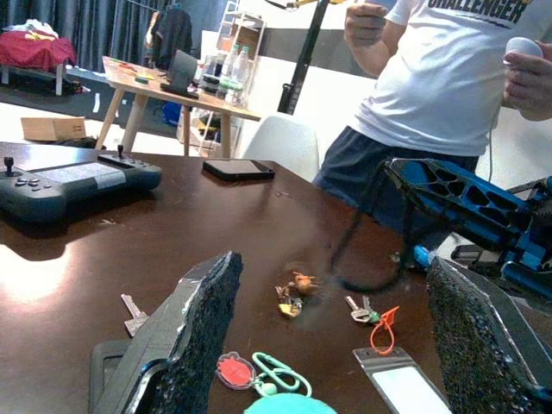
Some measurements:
Which is nearest the camera out of point (465, 370) and point (423, 116)? Answer: It looks like point (465, 370) is nearer.
How much is the distance from point (19, 153) to point (266, 398), in centimeters? Answer: 48.4 cm or so.
Find the distance between point (348, 313) and the camera. Use centimeters. Answer: Around 38.7 cm.
Determine whether point (231, 399) is positioned at a distance of less than 10 cm from the camera. (yes/no) Answer: no
From where the camera stands, is point (204, 274) or point (19, 153) closer? Answer: Point (204, 274) is closest.
What's the camera's distance to point (266, 398), in centimeters? Answer: Depth: 21.8 cm.
How far do you reckon point (465, 370) is from point (231, 399), in centimeters? Answer: About 20.5 cm.
